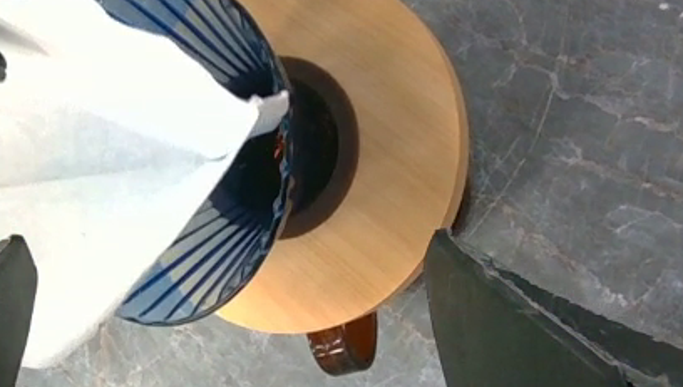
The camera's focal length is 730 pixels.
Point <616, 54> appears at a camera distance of 28.6cm.
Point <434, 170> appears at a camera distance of 21.4cm.
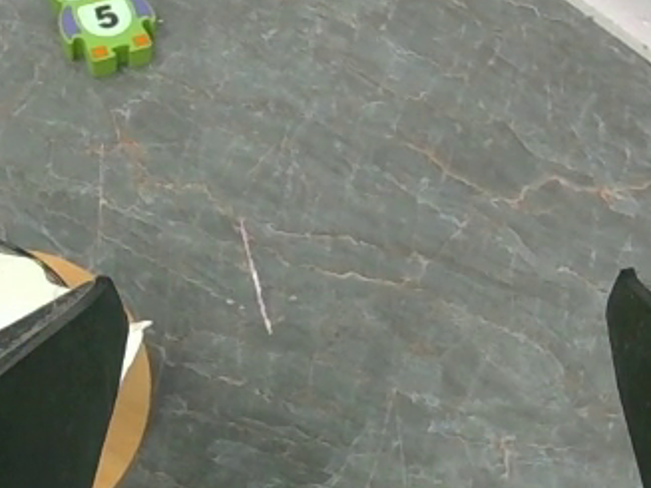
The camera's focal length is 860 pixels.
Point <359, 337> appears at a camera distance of 48.4cm.
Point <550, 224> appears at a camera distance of 53.7cm.
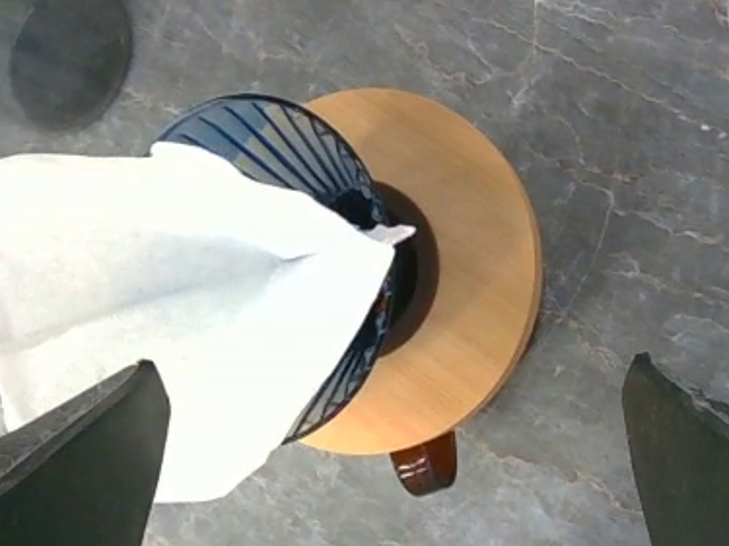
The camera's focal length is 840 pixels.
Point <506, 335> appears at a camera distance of 25.3cm.
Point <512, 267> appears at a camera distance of 25.4cm.
